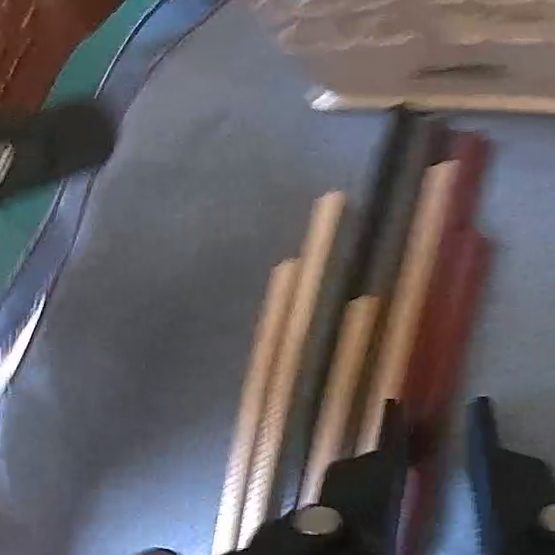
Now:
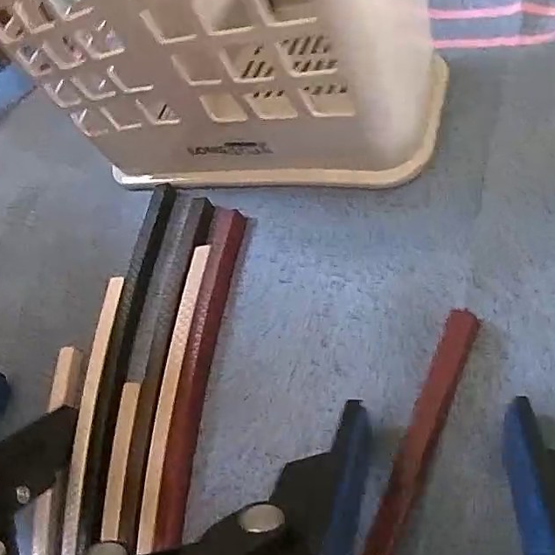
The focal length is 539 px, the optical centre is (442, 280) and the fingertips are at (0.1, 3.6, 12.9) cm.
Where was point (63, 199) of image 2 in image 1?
[251, 122]
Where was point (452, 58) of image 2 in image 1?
out of view
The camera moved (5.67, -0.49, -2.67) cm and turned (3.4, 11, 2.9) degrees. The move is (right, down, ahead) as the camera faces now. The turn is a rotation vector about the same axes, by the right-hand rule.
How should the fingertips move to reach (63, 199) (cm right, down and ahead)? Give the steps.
Match in image 1: (251, 122)
Lens distortion: too large to triangulate
Depth ~ 18.5 cm
Right of the camera ~ -16.1 cm
Down from the camera ~ -3.4 cm
From the fingertips = (right, down, depth) - fingertips = (-16.1, -3.4, 18.5) - (0.1, 3.6, 12.9) = (-16.2, -7.0, 5.6) cm
Between the fingers? no
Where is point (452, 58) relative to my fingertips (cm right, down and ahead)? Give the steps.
Match in image 1: out of view, so can't triangulate
Depth ~ 19.0 cm
Right of the camera ~ 0.4 cm
Down from the camera ~ -8.3 cm
From the fingertips = (right, down, depth) - fingertips = (0.4, -8.3, 19.0) - (0.1, 3.6, 12.9) = (0.3, -11.9, 6.1) cm
Between the fingers? no
